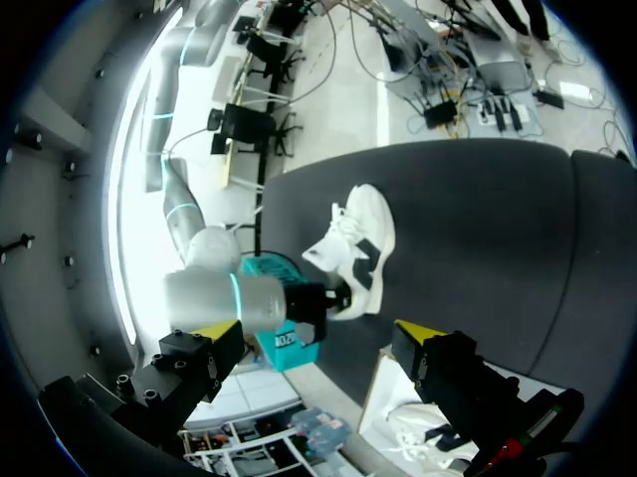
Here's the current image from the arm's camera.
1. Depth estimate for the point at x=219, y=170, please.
roughly 280.3 cm
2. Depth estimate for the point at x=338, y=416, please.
roughly 180.2 cm
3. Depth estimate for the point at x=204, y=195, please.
roughly 275.0 cm
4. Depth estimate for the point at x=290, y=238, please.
roughly 81.3 cm
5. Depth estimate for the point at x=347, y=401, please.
roughly 168.5 cm
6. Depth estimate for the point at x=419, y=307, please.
roughly 36.0 cm
